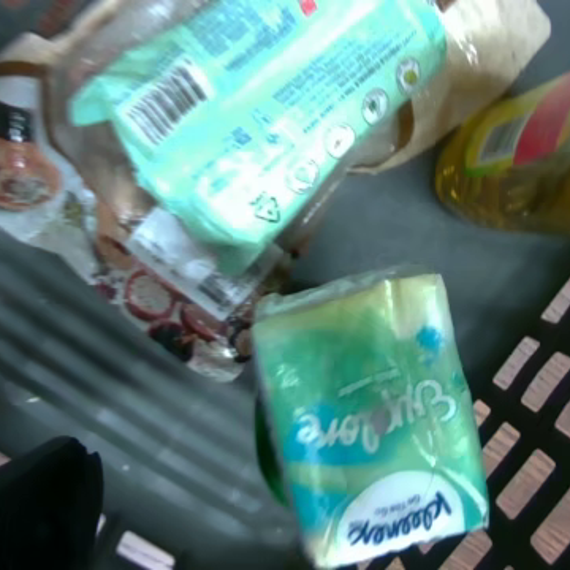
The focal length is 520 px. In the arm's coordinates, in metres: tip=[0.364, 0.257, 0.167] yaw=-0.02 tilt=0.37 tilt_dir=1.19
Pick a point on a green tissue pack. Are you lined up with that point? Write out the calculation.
Green tissue pack: pixel (366, 418)
Where the gripper would land: (312, 405)
Offset right in the picture ≈ 0.014 m
Offset up in the picture ≈ -0.004 m
Picture right, in the arm's axes = (cos(yaw), sin(yaw)) = (cos(-0.02), sin(-0.02)) = (1.000, -0.020)
Picture up, in the arm's axes = (-sin(yaw), cos(yaw)) = (0.020, 1.000)
Move = offset right * picture right + offset up * picture up = 0.014 * (1.000, -0.020) + (-0.004) * (0.020, 1.000) = (0.014, -0.004) m
Goal = tip + move = (0.364, 0.257) + (0.014, -0.004) = (0.378, 0.253) m
Distance to move = sqrt(0.014^2 + (-0.004)^2) = 0.015 m
Lined up (within 0.02 m)? 0.015 < 0.02, so yes
